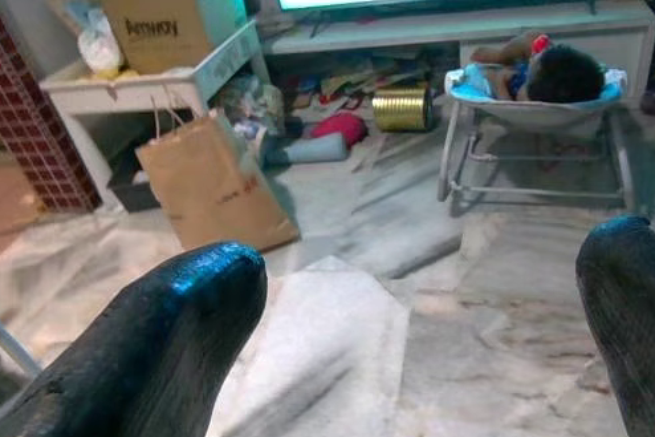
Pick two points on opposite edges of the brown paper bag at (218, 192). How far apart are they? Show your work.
True span ≈ 25.3 cm
Edge pixels: (169, 219), (259, 170)
Span in the image = √((259 - 169)² + (219 - 170)²) = 102 px
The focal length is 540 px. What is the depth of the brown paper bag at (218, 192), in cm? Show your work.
Depth = focal length × true span / span in the image = 540 × 25.3 / 102 = 133.9 cm
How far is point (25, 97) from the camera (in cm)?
146.1
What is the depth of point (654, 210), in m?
1.315
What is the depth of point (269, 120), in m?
1.678
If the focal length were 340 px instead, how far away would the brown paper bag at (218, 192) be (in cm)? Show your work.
Depth = focal length × true span / span in the image = 340 × 25.3 / 102 = 84.3 cm
